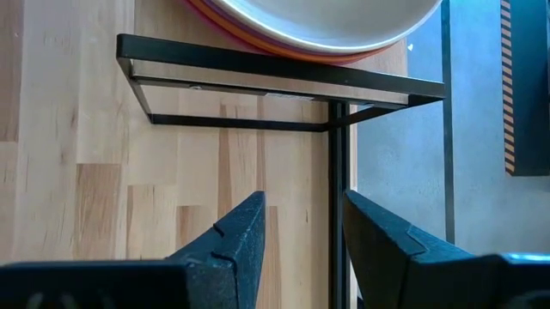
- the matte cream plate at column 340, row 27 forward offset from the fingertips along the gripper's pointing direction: 9.0 centimeters
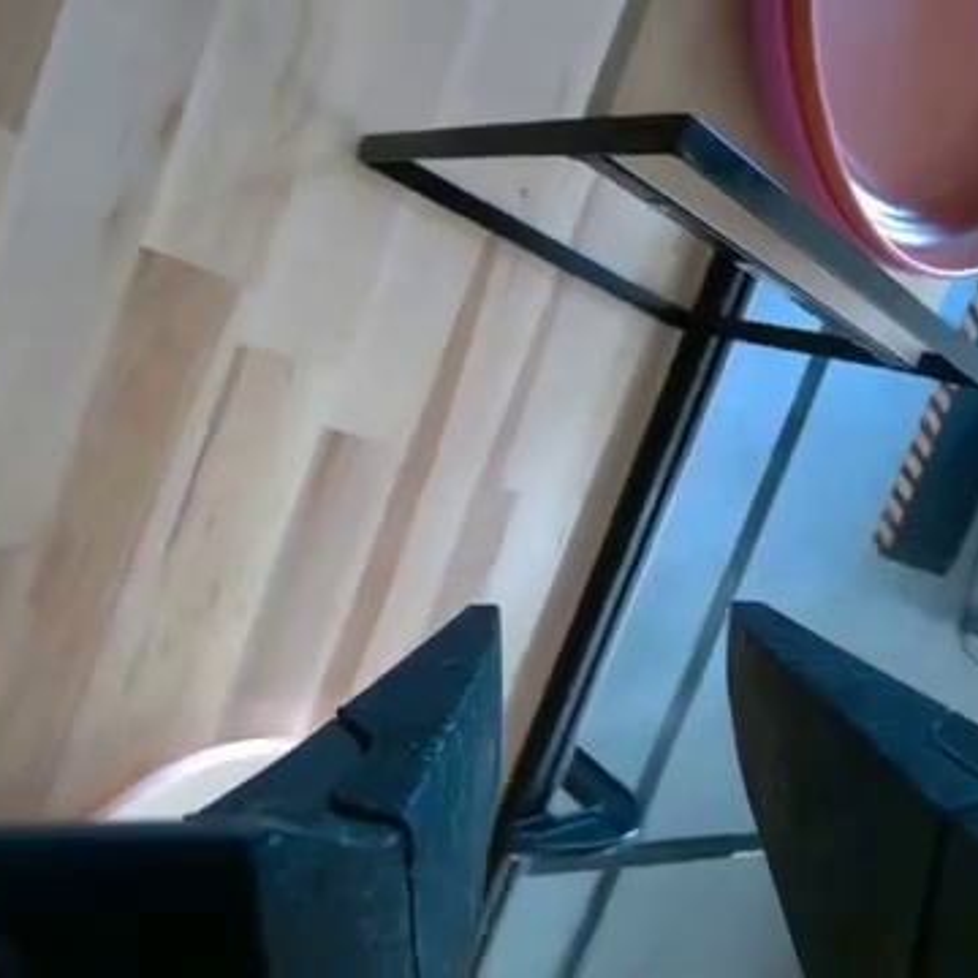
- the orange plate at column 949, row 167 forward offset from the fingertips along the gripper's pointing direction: 24.6 centimeters
